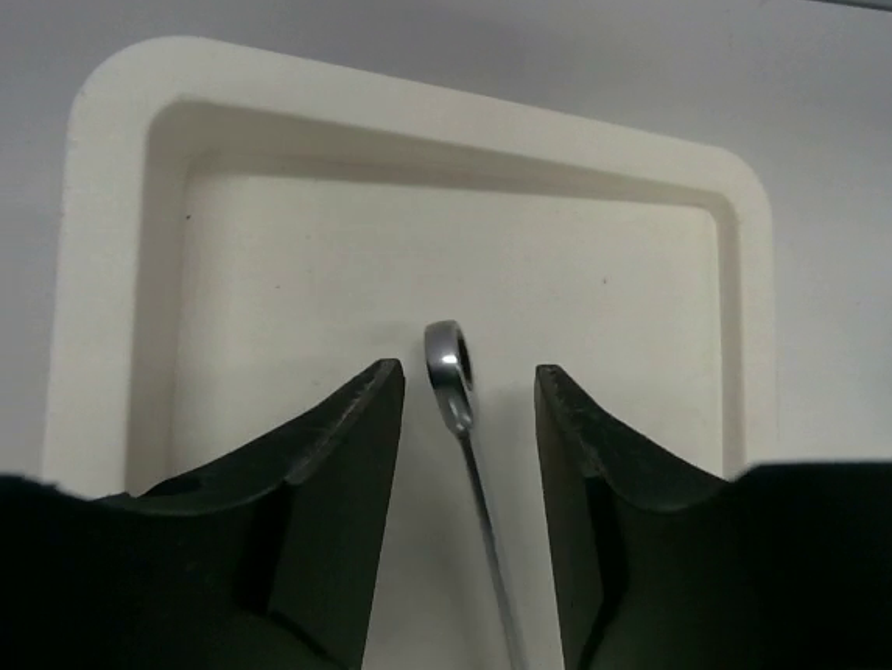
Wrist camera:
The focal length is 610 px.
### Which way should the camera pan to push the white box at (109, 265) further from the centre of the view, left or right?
Right.

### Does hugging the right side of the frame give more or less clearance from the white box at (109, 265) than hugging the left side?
More.

